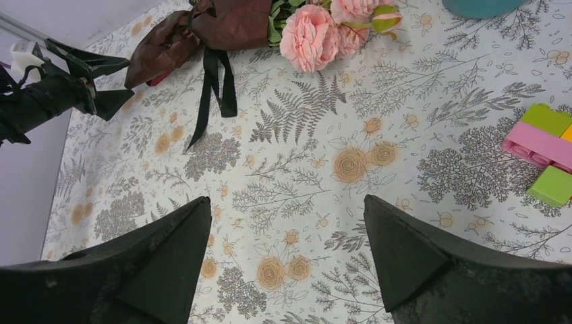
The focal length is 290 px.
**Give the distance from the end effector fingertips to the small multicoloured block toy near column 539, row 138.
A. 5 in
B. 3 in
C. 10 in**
C.

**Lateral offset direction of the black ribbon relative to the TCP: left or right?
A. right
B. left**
B.

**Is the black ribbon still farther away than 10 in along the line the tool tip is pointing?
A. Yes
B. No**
A.

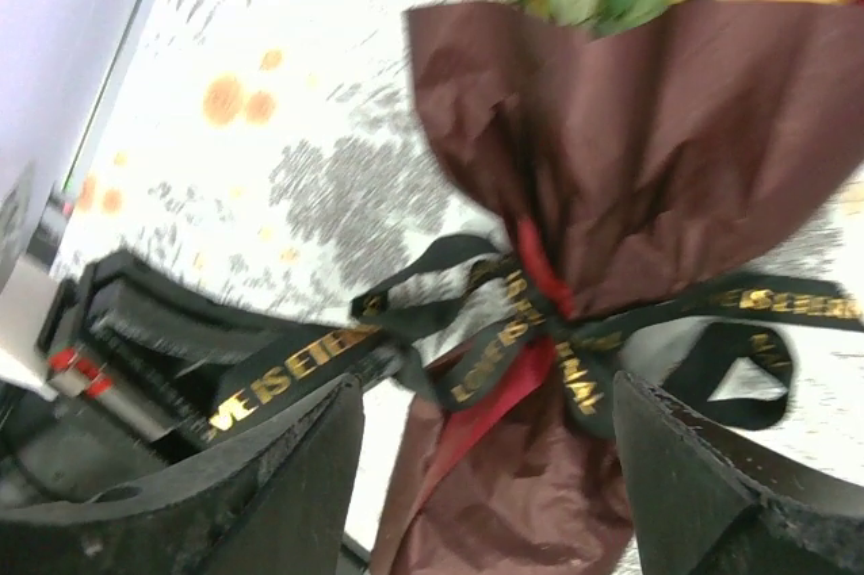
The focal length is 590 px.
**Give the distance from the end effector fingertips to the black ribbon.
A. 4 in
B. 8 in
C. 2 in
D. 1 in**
B.

